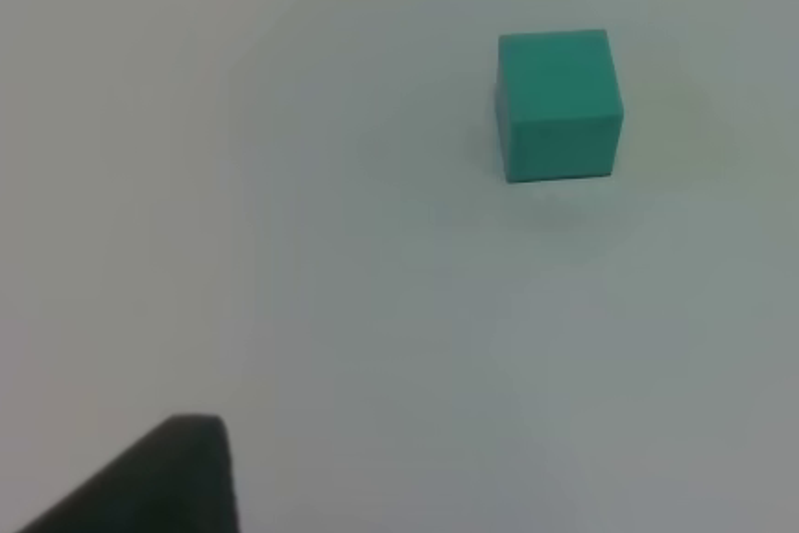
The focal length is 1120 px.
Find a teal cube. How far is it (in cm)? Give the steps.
Position in the image: (560, 102)
Edge pixels: (554, 31), (564, 180)
Size in pixels = sqrt((564 - 554)**2 + (180 - 31)**2) = 149 px
Actual size ~ 4.8 cm
Distance from the camera = focal length * actual size / size in pixels = 1120 * 4.8 / 149 = 36.1 cm
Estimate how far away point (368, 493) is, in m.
0.30
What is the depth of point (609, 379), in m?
0.33
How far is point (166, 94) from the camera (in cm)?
37.3
